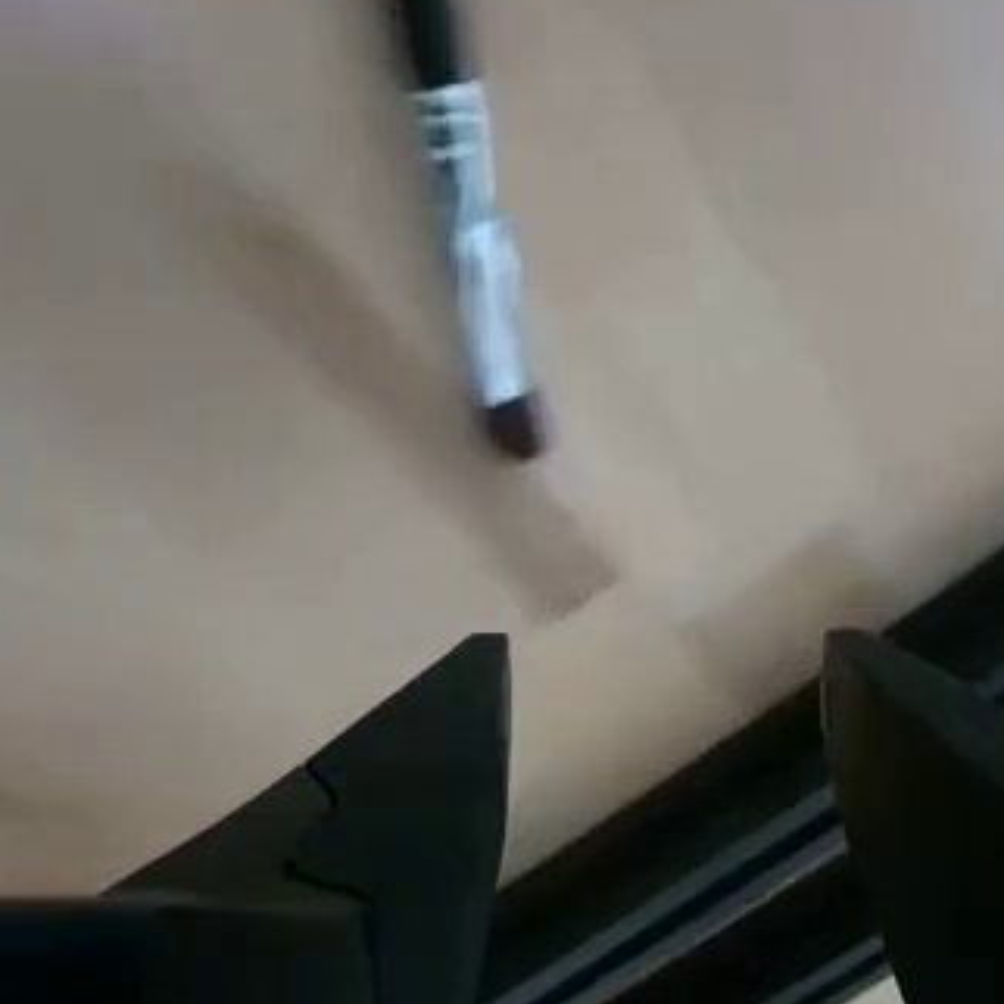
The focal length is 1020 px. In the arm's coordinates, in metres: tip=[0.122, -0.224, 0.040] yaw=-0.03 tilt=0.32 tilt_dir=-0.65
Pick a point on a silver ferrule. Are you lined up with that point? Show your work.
Silver ferrule: pixel (453, 104)
Where the gripper would land: (568, 454)
Error right in the picture ≈ -0.015 m
Error up in the picture ≈ 0.052 m
Picture right, in the arm's axes = (cos(yaw), sin(yaw)) = (cos(-0.03), sin(-0.03)) = (1.000, -0.030)
Picture up, in the arm's axes = (-sin(yaw), cos(yaw)) = (0.030, 1.000)
Move = error right · picture right + error up · picture up = -0.015 · (1.000, -0.030) + 0.052 · (0.030, 1.000) = (-0.013, 0.052) m
Goal = tip + move = (0.122, -0.224) + (-0.013, 0.052) = (0.109, -0.172) m
Distance to move = √((-0.013)² + 0.052²) = 0.054 m
Lined up (within 0.02 m)? 0.054 ≥ 0.02, so no
